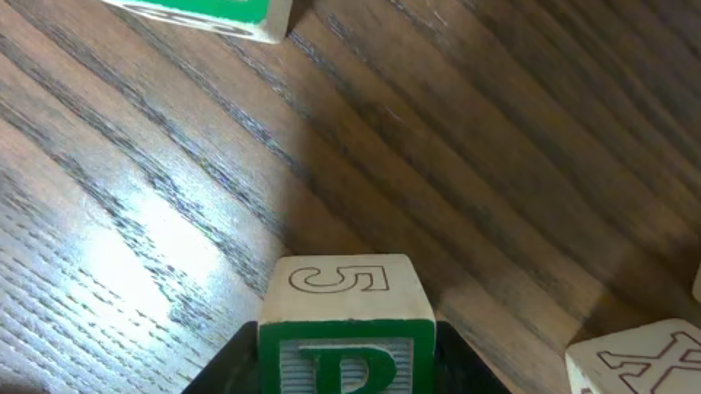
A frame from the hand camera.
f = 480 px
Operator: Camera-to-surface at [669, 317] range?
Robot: Approximately 11.5 cm.
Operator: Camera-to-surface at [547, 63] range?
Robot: Approximately 10.0 cm.
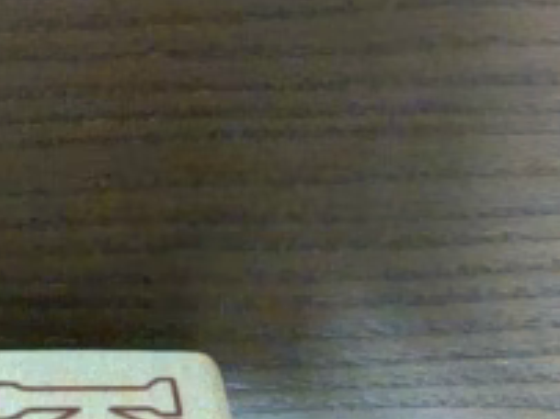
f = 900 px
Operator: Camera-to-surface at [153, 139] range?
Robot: Approximately 11.1 cm.
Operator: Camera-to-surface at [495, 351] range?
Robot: Approximately 12.3 cm.
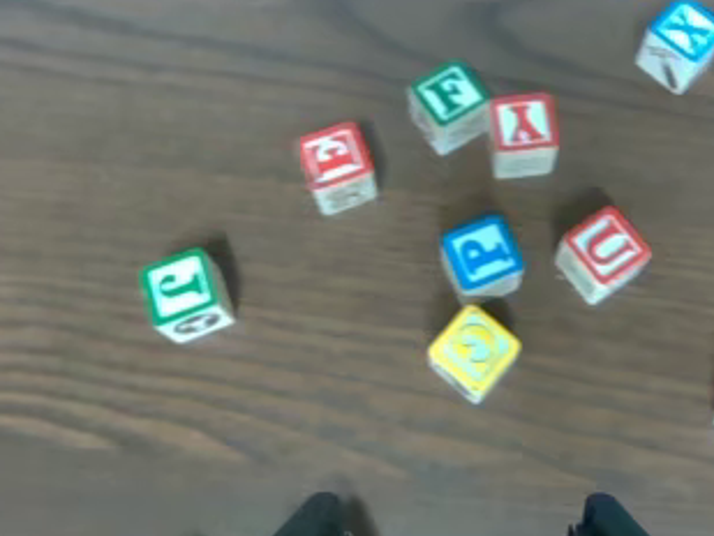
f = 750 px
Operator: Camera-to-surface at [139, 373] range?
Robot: Approximately 37.1 cm.
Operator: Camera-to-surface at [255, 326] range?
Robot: Approximately 37.2 cm.
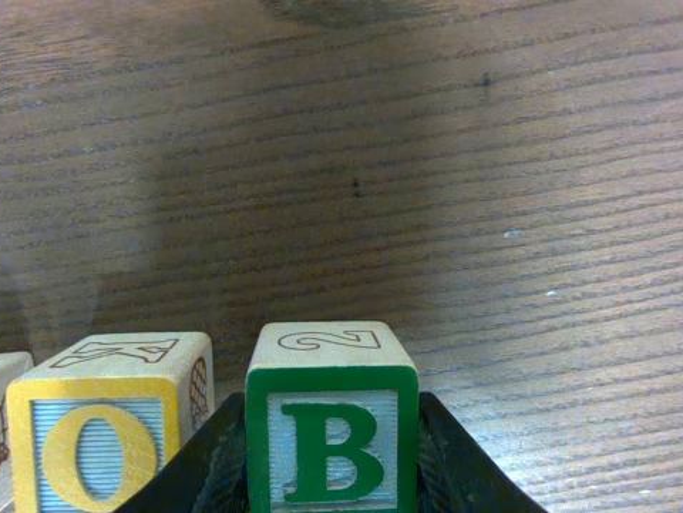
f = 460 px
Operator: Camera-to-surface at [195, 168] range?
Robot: Approximately 10.4 cm.
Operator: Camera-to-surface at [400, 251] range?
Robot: Approximately 11.0 cm.
